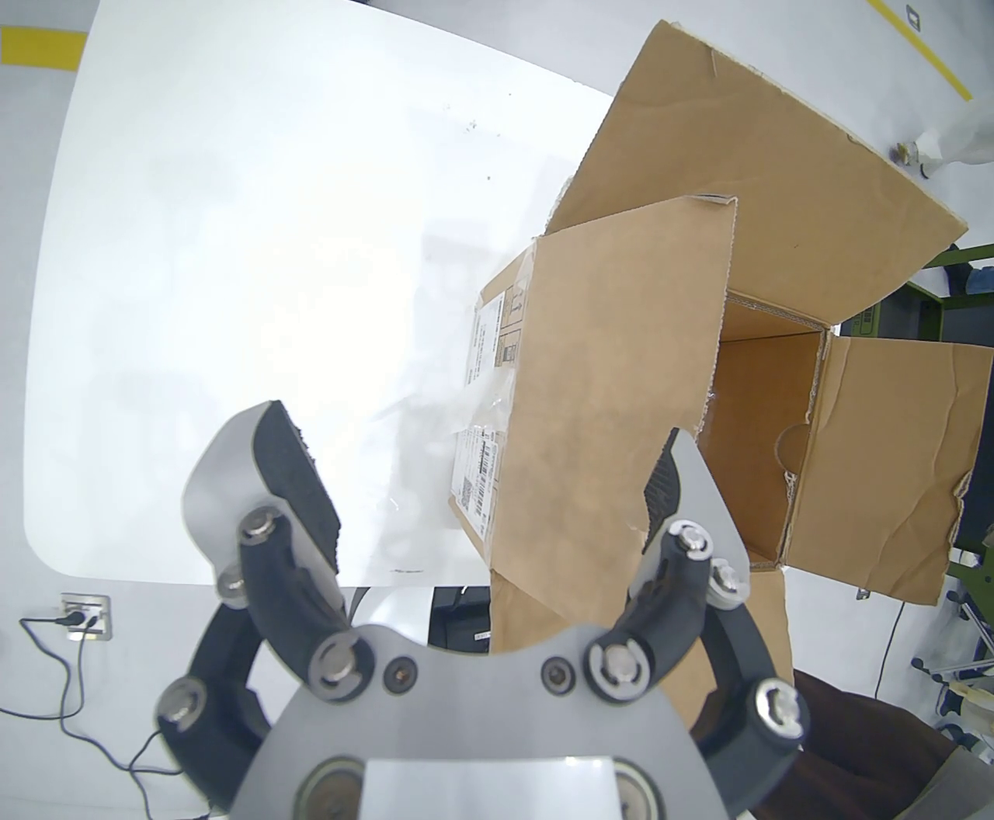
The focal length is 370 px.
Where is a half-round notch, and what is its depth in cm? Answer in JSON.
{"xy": [790, 450], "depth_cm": 35.2}
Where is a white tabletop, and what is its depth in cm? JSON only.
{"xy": [257, 272], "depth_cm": 34.4}
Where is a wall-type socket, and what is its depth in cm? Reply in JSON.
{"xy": [91, 612], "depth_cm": 81.4}
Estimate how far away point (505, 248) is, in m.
0.41
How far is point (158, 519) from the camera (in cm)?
33.8
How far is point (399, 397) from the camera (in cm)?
39.1
